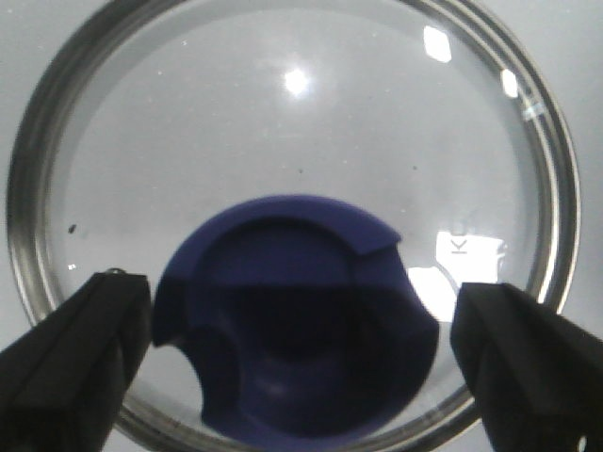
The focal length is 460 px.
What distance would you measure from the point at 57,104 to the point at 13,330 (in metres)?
0.080

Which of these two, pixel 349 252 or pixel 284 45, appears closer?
pixel 349 252

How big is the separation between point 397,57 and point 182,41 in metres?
0.064

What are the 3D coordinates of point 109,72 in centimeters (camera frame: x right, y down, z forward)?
(-5.7, -3.9, 13.9)

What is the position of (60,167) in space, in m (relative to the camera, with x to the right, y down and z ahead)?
(-0.075, -0.012, 0.145)

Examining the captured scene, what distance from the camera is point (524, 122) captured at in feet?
0.476

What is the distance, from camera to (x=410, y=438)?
0.164 meters

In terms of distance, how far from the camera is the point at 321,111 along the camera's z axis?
0.143 metres

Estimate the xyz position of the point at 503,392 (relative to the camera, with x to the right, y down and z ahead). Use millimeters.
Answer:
(34, 32, 79)

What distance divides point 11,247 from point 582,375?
155 millimetres

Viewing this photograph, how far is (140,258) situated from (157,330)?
0.061 meters

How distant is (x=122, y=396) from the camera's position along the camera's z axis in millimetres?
84

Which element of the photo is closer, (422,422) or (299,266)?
(299,266)

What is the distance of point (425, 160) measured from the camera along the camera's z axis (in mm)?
147

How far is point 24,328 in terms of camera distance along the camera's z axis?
0.159m

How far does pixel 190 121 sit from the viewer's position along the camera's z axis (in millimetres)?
143

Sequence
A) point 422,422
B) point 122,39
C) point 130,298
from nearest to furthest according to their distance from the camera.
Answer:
point 130,298 < point 122,39 < point 422,422

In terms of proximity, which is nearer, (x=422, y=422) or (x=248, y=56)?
(x=248, y=56)

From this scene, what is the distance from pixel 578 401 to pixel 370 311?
0.040 metres

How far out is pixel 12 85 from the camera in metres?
0.139

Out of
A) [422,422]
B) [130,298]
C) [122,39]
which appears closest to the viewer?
[130,298]

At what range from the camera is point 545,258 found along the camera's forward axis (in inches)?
6.06

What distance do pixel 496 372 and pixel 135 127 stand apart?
0.386 ft
